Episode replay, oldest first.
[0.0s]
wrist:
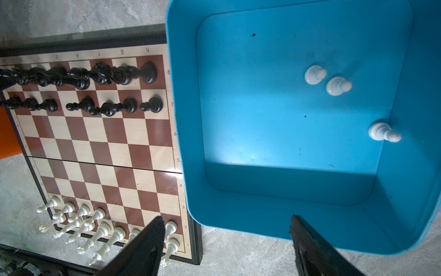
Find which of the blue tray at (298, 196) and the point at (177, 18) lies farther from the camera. The blue tray at (298, 196)
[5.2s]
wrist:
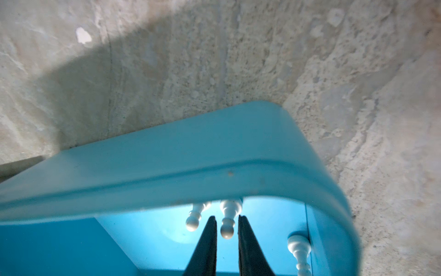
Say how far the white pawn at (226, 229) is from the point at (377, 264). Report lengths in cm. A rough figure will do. 12 centimeters
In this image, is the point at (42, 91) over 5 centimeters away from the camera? Yes
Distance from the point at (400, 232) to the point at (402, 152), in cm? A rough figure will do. 6 centimeters
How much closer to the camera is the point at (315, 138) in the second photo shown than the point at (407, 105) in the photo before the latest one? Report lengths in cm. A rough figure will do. 4 centimeters
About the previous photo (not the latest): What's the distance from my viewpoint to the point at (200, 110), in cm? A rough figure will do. 18 centimeters
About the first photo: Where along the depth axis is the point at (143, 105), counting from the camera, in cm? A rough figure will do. 15 centimeters
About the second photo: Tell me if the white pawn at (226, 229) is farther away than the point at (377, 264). No
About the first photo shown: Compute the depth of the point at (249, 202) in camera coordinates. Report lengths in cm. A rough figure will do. 18 centimeters
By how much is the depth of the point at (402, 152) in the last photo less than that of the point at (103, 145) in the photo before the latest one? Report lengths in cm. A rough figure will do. 13 centimeters
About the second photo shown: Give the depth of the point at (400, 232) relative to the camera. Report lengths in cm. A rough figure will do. 10 centimeters
